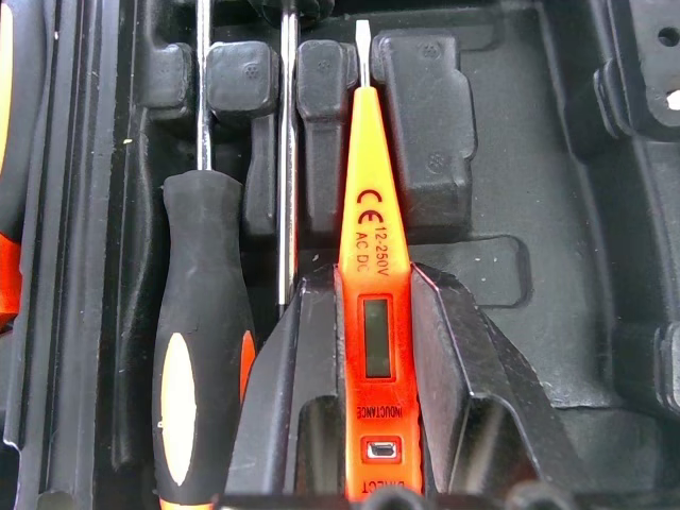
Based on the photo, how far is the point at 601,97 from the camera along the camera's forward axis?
101 millimetres

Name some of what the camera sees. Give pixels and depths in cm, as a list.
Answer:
- slim orange tester screwdriver [368,233]: 9.5 cm
- orange-black handle [201,351]: 9.3 cm

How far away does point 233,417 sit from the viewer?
0.094m

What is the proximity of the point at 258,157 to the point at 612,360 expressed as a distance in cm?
10.3

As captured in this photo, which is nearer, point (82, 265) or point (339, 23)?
point (82, 265)

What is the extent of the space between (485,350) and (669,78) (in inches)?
3.07

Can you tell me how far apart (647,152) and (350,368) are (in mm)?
84

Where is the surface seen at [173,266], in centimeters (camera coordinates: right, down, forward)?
(-3.9, 0.3, 9.9)

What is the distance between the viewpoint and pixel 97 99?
0.102m

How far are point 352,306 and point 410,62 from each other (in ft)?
0.201

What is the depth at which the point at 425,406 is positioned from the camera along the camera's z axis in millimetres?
79

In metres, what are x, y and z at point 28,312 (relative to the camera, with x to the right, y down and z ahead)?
(-0.070, 0.013, 0.093)

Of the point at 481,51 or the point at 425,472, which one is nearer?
the point at 425,472

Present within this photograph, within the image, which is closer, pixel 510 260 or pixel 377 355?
pixel 377 355

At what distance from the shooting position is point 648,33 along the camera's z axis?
95 millimetres

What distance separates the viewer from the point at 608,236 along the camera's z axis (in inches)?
4.21

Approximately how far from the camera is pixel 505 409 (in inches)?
2.32

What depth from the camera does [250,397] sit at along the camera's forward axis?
0.062m
